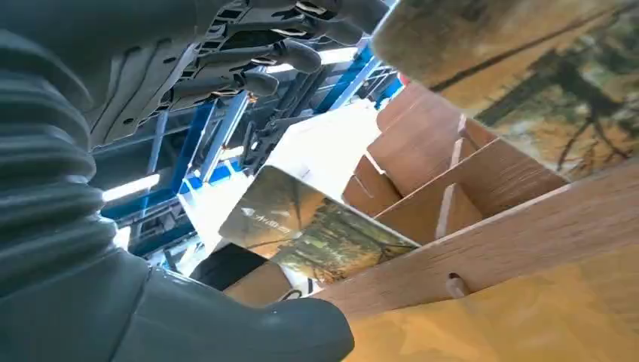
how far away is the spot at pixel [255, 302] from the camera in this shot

948 millimeters

